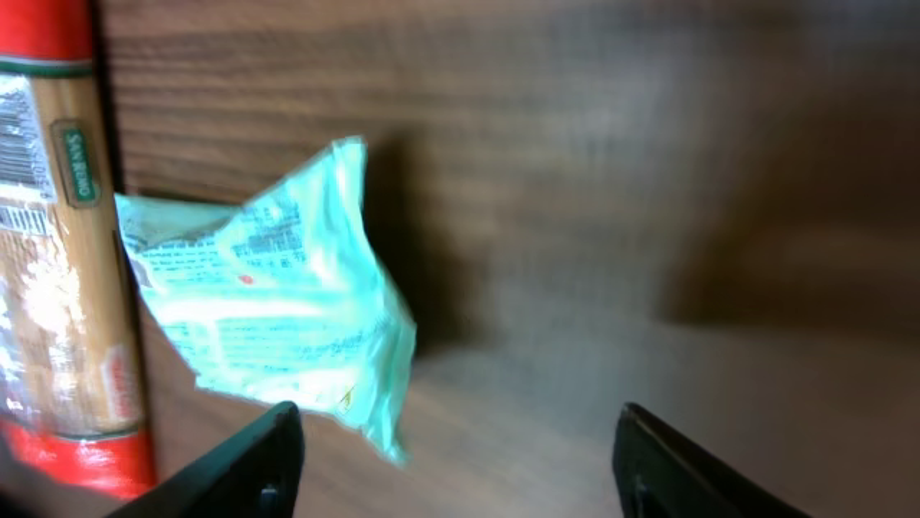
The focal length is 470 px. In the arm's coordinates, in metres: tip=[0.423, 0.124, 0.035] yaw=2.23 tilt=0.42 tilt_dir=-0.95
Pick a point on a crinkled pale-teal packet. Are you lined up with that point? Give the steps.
Crinkled pale-teal packet: pixel (269, 294)
Where the gripper would land: (515, 331)
Gap right in the picture ≈ -0.067 m
Gap up in the picture ≈ 0.006 m
Picture right, in the arm's axes = (cos(yaw), sin(yaw)) = (cos(2.23), sin(2.23)) = (-0.612, 0.790)
Picture up, in the arm's axes = (-sin(yaw), cos(yaw)) = (-0.790, -0.612)
Move = gap right * picture right + gap up * picture up = -0.067 * (-0.612, 0.790) + 0.006 * (-0.790, -0.612) = (0.036, -0.057) m
Target = tip + move = (0.423, 0.124) + (0.036, -0.057) = (0.459, 0.067) m
Distance to move = sqrt(0.036^2 + (-0.057)^2) = 0.067 m
Lined up (within 0.02 m)? 0.067 >= 0.02, so no
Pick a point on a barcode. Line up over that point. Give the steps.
Barcode: pixel (26, 184)
Where the gripper would land: (515, 331)
Gap right in the picture ≈ -0.170 m
Gap up in the picture ≈ 0.028 m
Picture right, in the arm's axes = (cos(yaw), sin(yaw)) = (cos(2.23), sin(2.23)) = (-0.612, 0.790)
Picture up, in the arm's axes = (-sin(yaw), cos(yaw)) = (-0.790, -0.612)
Move = gap right * picture right + gap up * picture up = -0.170 * (-0.612, 0.790) + 0.028 * (-0.790, -0.612) = (0.082, -0.151) m
Target = tip + move = (0.423, 0.124) + (0.082, -0.151) = (0.505, -0.027) m
Distance to move = sqrt(0.082^2 + (-0.151)^2) = 0.172 m
Lined up to begin with (within 0.02 m)? 0.172 >= 0.02, so no
